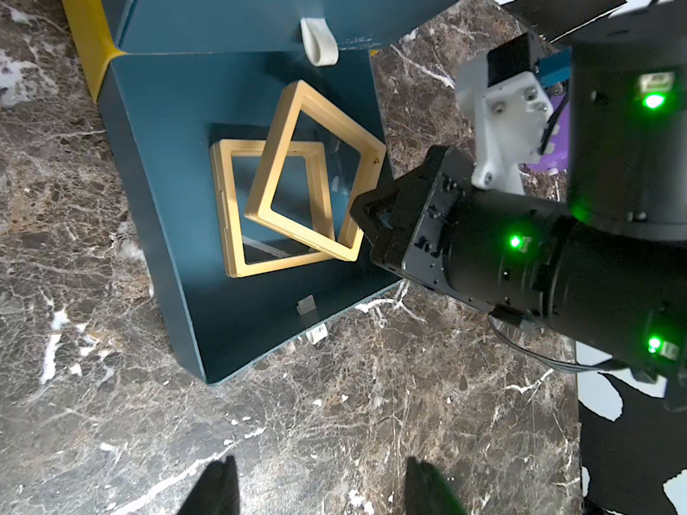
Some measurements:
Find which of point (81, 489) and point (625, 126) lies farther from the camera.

Point (81, 489)

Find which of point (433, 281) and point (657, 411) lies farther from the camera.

Point (657, 411)

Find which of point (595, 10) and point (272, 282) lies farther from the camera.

Point (595, 10)

